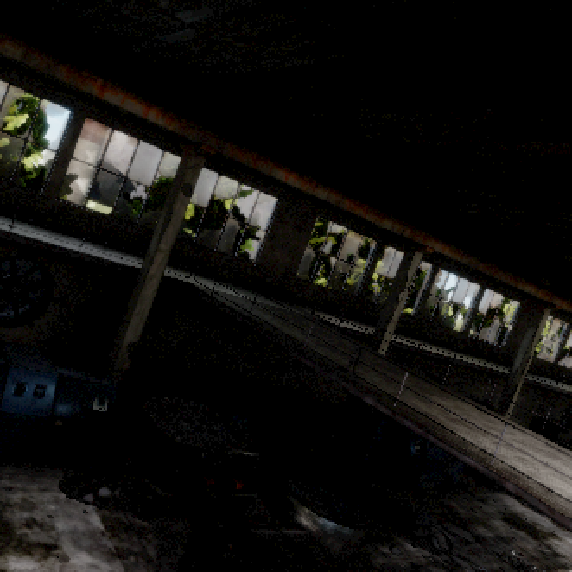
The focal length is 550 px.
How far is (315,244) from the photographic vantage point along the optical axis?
3210cm

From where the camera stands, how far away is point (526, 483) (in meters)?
8.76

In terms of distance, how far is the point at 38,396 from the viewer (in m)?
11.0

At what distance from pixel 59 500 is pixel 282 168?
10401 mm

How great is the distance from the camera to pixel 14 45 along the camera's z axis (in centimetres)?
1090

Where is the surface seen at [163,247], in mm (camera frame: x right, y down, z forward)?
(-3374, -1099, 14590)

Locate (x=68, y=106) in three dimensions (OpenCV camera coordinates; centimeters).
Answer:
(-626, -520, 1470)

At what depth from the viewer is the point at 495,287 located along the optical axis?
3029 centimetres

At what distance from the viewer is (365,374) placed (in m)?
12.4

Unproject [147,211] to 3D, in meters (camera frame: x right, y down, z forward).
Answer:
(-6.38, -3.49, 24.32)

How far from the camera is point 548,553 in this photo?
19.1m

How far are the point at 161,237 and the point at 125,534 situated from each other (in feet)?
23.5

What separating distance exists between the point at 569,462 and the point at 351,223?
12.9m

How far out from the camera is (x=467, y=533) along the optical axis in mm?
17908

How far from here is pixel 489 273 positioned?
79.3 feet

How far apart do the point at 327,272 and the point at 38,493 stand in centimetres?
2388

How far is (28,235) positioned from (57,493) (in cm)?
602
